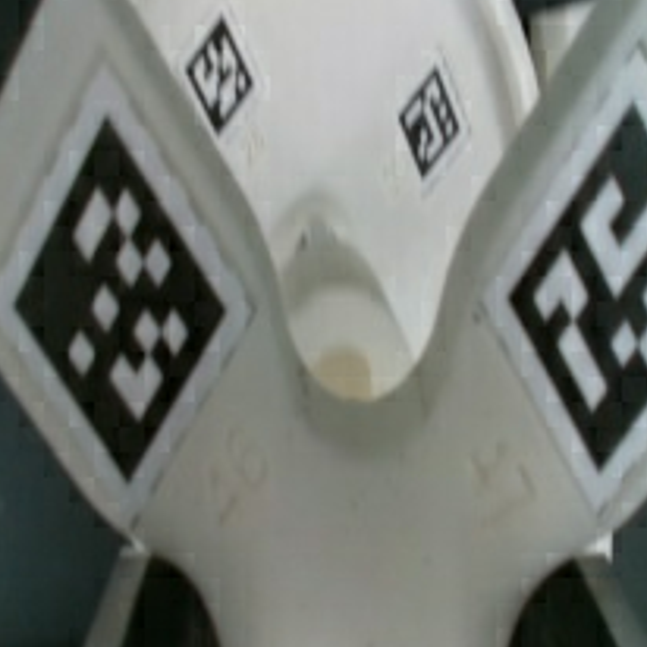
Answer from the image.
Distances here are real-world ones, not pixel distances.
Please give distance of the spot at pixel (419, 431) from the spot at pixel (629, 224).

0.029 m

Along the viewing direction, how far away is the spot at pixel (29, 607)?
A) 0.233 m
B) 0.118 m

A) 0.233 m

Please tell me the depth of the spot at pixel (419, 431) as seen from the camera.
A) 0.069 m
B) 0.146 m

A) 0.069 m

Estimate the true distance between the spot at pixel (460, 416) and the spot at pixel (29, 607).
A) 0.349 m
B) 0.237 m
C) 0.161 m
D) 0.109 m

B) 0.237 m

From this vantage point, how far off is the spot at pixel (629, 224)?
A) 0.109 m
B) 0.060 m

B) 0.060 m

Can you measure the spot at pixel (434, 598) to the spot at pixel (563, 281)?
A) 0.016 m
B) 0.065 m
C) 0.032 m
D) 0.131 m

C) 0.032 m

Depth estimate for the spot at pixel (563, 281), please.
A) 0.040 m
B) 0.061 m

B) 0.061 m

